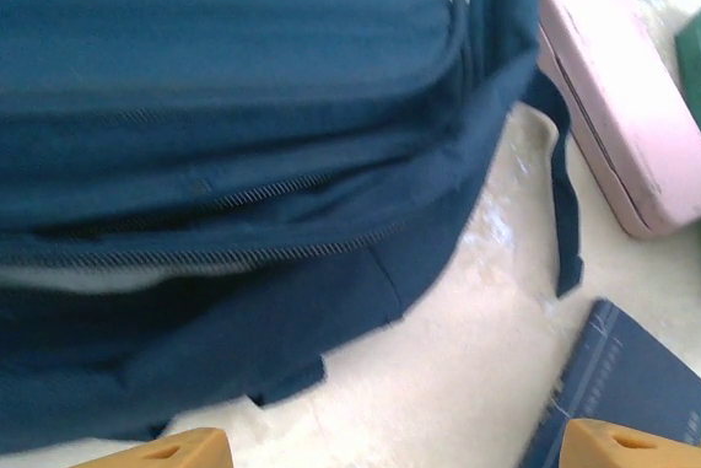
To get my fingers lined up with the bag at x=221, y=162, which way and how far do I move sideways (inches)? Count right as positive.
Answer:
-2.1
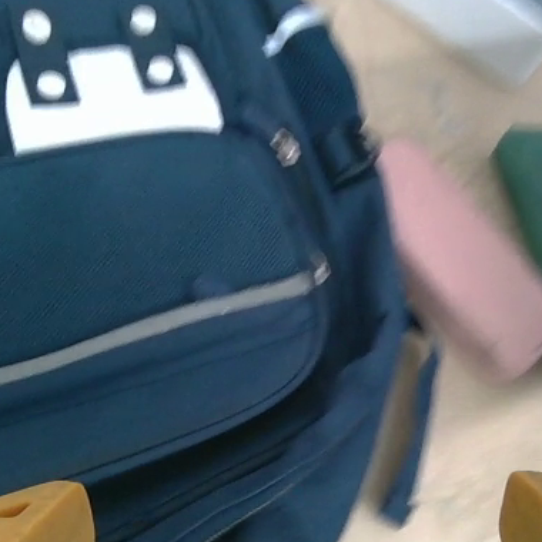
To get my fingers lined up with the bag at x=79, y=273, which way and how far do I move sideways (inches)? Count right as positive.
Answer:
-3.6
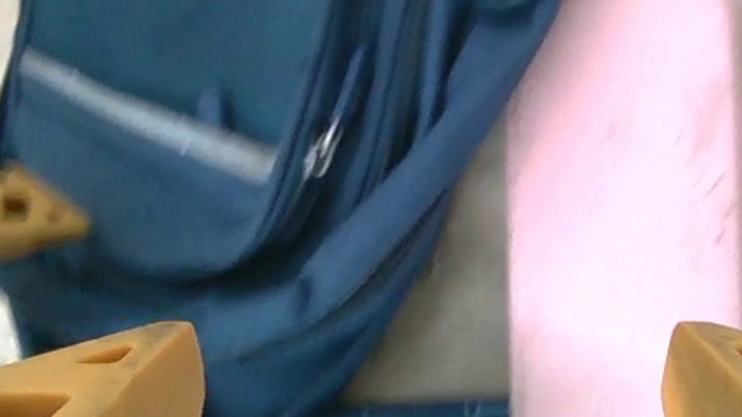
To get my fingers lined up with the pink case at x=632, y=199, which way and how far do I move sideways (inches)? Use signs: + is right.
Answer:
+2.2
